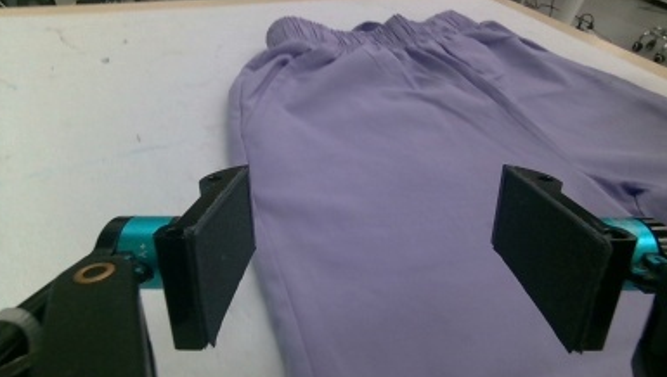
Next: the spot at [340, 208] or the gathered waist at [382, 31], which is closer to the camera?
The spot at [340, 208].
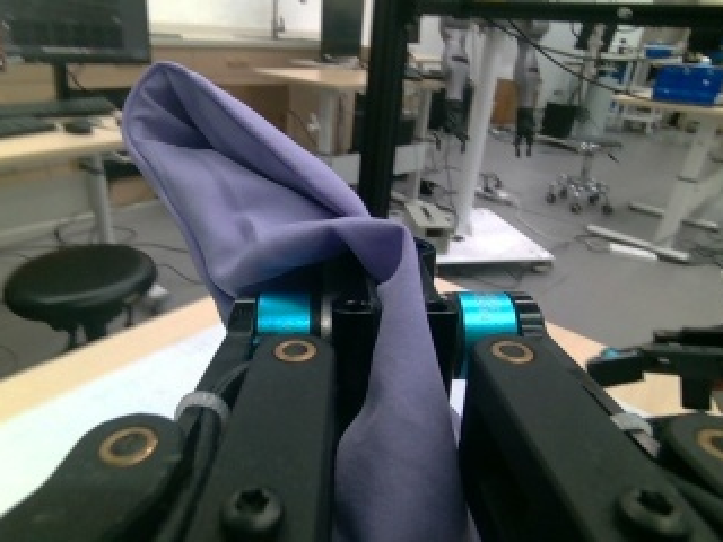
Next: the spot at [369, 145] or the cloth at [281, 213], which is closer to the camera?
The cloth at [281, 213].
